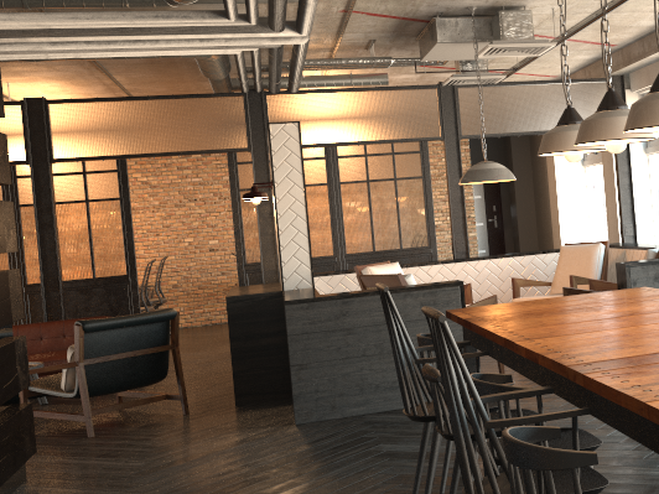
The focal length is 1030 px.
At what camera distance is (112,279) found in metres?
12.4

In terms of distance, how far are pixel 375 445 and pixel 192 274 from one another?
33.3 feet

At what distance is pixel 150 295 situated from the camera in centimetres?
1614

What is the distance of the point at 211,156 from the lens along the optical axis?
16.1 metres

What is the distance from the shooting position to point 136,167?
634 inches

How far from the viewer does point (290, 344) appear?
7.25 m

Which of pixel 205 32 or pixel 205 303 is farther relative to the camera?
pixel 205 303

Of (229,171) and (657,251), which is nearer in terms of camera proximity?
(657,251)

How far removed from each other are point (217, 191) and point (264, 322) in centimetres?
792

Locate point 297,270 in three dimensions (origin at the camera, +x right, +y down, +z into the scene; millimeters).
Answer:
(-214, 180, 8417)

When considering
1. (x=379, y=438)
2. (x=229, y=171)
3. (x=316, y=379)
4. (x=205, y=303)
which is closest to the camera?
(x=379, y=438)

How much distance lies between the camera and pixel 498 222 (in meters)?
18.9

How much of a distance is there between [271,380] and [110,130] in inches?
157

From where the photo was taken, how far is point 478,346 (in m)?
5.02

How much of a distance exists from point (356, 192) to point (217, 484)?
6954mm

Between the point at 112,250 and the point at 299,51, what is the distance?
176 inches

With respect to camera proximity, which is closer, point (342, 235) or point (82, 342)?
point (82, 342)

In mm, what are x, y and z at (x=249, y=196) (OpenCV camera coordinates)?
(-576, -397, 8613)

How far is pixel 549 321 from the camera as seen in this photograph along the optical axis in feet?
14.9

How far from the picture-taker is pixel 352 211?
1252 cm

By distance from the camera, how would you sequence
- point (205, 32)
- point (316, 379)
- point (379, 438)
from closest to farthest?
point (379, 438), point (316, 379), point (205, 32)

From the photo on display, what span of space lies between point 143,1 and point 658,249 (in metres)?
4.05

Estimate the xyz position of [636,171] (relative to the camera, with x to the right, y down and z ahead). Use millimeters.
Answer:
(3676, -932, 12411)
